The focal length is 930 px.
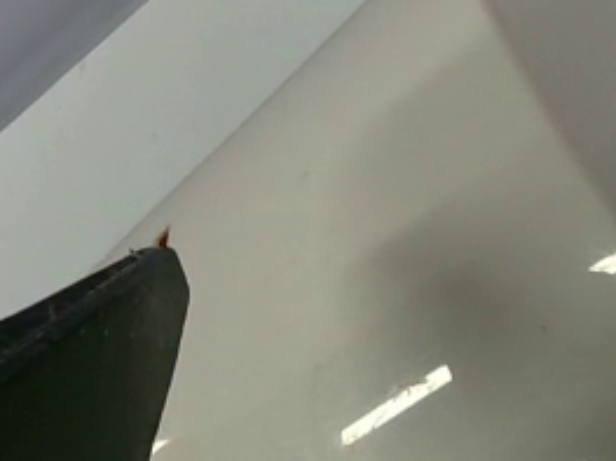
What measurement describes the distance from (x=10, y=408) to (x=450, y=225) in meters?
0.08

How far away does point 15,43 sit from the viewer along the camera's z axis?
70.9 centimetres

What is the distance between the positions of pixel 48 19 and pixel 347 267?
1.915 feet

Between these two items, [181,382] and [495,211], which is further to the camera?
[181,382]

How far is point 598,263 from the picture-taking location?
140 millimetres

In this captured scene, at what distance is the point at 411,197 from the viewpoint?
157 mm

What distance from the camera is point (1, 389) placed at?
0.327ft

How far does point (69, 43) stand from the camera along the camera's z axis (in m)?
0.70

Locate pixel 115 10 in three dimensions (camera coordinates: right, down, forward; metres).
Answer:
(-0.135, -0.157, 0.670)

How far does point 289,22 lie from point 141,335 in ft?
1.40

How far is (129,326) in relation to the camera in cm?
13.3

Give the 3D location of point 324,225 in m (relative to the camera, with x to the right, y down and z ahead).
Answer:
(0.003, -0.001, 0.168)

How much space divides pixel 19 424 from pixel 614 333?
0.278 feet

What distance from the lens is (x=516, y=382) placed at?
0.481 ft

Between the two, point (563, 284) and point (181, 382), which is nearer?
point (563, 284)

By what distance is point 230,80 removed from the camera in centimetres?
57.6

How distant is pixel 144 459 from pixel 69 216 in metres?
0.56

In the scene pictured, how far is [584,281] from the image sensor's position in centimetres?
14.1

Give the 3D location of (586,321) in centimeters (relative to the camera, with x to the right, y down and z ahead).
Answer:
(4.3, 1.4, 14.1)
